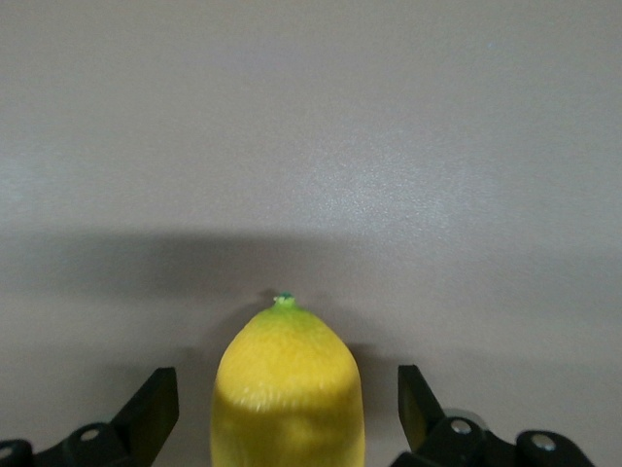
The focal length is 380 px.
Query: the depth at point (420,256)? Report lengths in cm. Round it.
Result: approximately 17 centimeters
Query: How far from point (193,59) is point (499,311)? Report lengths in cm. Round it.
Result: approximately 18 centimeters
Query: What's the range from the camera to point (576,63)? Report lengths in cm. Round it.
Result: approximately 17 centimeters
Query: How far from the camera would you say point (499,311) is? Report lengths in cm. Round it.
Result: approximately 17 centimeters
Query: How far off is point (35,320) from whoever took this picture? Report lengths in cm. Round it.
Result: approximately 17 centimeters
